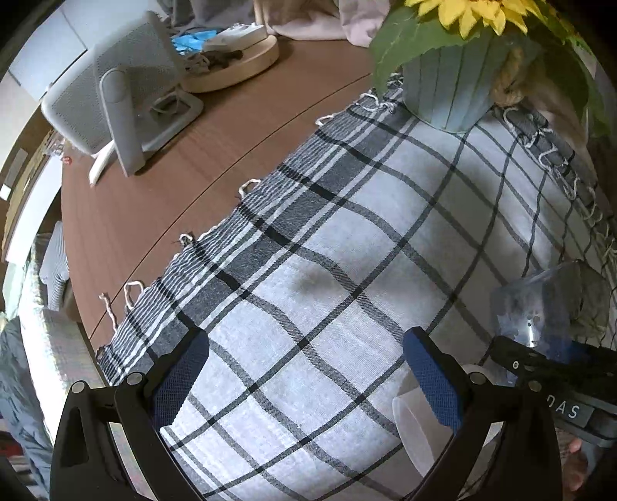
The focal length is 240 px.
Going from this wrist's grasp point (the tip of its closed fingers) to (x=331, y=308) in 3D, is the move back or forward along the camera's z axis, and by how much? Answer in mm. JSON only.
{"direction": "forward", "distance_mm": 39}

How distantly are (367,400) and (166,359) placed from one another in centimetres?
14.0

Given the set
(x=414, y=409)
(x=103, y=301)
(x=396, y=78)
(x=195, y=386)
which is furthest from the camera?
(x=396, y=78)

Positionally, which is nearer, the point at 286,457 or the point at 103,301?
the point at 286,457

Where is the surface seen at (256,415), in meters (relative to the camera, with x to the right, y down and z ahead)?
(-0.039, 0.120, 0.154)

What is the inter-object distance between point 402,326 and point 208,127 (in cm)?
30.3

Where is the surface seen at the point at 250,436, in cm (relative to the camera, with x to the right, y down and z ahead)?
(-4.5, 14.1, 14.9)

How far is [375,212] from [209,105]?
27.6 centimetres

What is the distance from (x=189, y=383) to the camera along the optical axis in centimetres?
8.0

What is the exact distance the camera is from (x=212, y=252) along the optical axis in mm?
192

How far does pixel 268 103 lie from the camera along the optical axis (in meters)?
0.245

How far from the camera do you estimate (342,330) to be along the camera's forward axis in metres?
0.165

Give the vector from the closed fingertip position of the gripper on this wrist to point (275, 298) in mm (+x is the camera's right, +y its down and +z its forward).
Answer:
(-23, -7, 46)

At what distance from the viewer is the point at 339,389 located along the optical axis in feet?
0.506

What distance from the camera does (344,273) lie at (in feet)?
0.573

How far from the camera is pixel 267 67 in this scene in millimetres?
266

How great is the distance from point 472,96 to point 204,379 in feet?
1.143

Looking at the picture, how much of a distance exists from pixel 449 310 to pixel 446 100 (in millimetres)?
198

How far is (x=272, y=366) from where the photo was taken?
6.42 inches

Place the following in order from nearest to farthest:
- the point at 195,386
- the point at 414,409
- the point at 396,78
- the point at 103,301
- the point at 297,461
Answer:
the point at 414,409
the point at 297,461
the point at 195,386
the point at 103,301
the point at 396,78

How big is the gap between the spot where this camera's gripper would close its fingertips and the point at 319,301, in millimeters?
43

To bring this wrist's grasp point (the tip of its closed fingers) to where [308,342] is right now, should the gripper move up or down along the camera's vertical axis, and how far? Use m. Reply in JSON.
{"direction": "down", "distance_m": 0.024}

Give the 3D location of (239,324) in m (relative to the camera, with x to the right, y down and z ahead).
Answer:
(-0.051, 0.049, 0.174)

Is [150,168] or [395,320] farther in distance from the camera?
[150,168]

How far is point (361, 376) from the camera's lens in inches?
6.10

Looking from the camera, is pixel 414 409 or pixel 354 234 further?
pixel 354 234

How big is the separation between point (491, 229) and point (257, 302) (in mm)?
221
